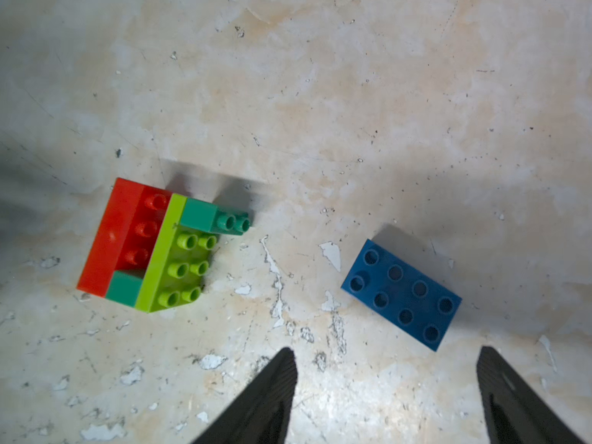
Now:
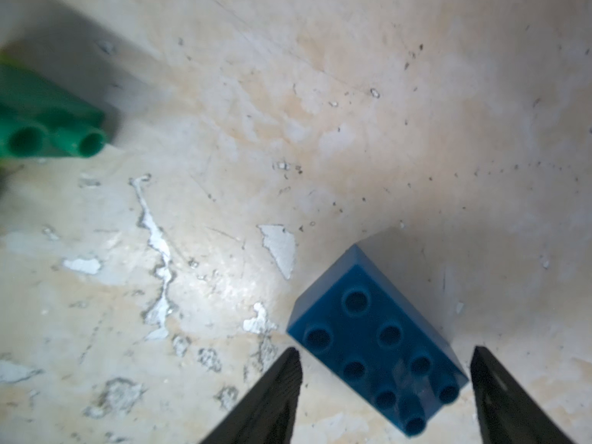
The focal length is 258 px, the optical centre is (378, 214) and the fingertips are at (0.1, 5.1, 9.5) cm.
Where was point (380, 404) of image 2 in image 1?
[402, 320]
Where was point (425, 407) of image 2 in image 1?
[434, 318]
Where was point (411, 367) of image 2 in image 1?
[414, 291]
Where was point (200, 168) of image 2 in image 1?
[288, 224]
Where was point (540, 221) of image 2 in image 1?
[483, 191]
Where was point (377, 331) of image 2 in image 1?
[386, 272]
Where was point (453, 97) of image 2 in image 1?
[401, 146]
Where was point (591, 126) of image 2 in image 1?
[489, 127]
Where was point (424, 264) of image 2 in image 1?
[417, 241]
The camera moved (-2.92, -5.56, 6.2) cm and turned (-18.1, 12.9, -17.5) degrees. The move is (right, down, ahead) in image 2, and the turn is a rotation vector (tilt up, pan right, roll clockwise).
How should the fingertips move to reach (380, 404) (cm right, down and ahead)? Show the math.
Same point in image 1: (402, 320)
Lens distortion: small
Corrected for the turn = (402, 320) rotated by (18.1, -12.9, 17.5) degrees = (325, 228)
Disparity in y = 228 − 404 = -176 px
Pixels from centre = 228 − 214 = 14 px
Depth = (focal length × move down − pixels from centre × move ahead) ÷ disparity = (258 × (-5.56) − 14 × 6.2) ÷ (-176) = (-1434.48 − 86.8) ÷ (-176) = -1521.28 ÷ (-176) = 8.6 cm
Right of the camera ≈ 0.0 cm
Down from the camera ≈ 6.0 cm
Offset = (right, down, depth) − fingertips = (0.0, 6.0, 8.6) − (0.1, 5.1, 9.5) = (-0.1, 0.9, -0.9) cm
Would closing now pinch that exact spot? yes
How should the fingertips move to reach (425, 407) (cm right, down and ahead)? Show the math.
Same point in image 1: (434, 318)
Lens distortion: small
Corrected for the turn = (434, 318) rotated by (18.1, -12.9, 17.5) degrees = (355, 234)
Disparity in y = 234 − 407 = -173 px
Pixels from centre = 234 − 214 = 20 px
Depth = (focal length × move down − pixels from centre × move ahead) ÷ disparity = (258 × (-5.56) − 20 × 6.2) ÷ (-173) = (-1434.48 − 124) ÷ (-173) = -1558.48 ÷ (-173) = 9.0 cm
Right of the camera ≈ 1.6 cm
Down from the camera ≈ 6.3 cm
Offset = (right, down, depth) − fingertips = (1.6, 6.3, 9.0) − (0.1, 5.1, 9.5) = (1.5, 1.2, -0.5) cm
Would closing now pinch that exact spot? yes
